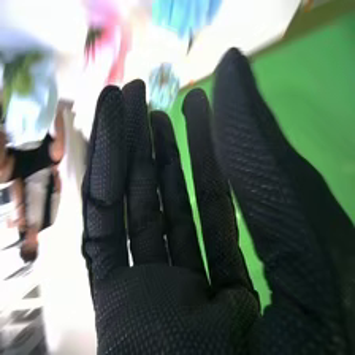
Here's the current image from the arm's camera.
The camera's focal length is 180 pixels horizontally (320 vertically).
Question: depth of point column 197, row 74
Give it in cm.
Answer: 32.1 cm or so.

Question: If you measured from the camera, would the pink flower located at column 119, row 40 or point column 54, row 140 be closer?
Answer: The pink flower located at column 119, row 40 is nearer the lens.

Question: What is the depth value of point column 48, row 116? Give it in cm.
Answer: It's roughly 15.3 cm from the lens.

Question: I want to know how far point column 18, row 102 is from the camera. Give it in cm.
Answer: Roughly 13.7 cm from the viewpoint.

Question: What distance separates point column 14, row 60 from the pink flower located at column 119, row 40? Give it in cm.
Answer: Looks like 8.7 cm.

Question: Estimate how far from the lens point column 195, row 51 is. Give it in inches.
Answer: That's 9.4 in.

